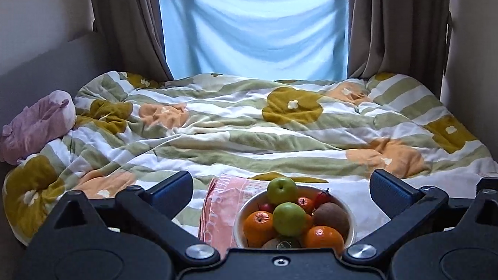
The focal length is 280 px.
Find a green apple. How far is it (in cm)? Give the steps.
Pixel: (281, 189)
Opposite edges: (266, 193), (297, 188)
Apparent size = sqrt((297 - 266)^2 + (193 - 188)^2) = 31 px
Real size ≈ 5.3 cm
Distance = focal length * real size / apparent size = 280 * 5.3 / 31 = 47.9 cm
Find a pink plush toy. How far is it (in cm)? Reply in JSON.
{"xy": [50, 118], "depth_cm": 77.5}
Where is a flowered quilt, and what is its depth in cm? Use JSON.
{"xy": [138, 130], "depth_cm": 103.3}
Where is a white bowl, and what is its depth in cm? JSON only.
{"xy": [306, 191], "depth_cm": 49.3}
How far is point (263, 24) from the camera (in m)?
1.60
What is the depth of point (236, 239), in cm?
39.0
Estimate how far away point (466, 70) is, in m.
1.23
